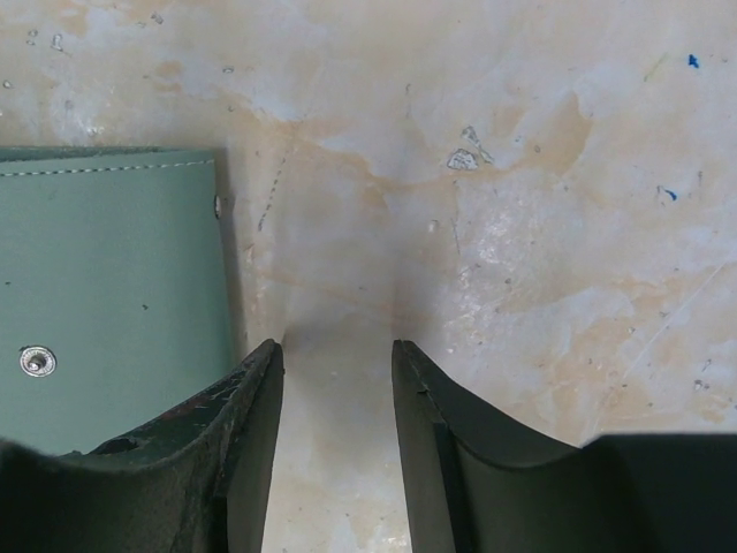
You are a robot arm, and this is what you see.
Taking point (81, 235) as the reference, point (369, 244) is farther away by 26 millimetres.
Taking point (57, 122) as the reference, point (380, 470) is farther away by 28 millimetres.
Measured from the camera, point (430, 323) is 151 millimetres away.
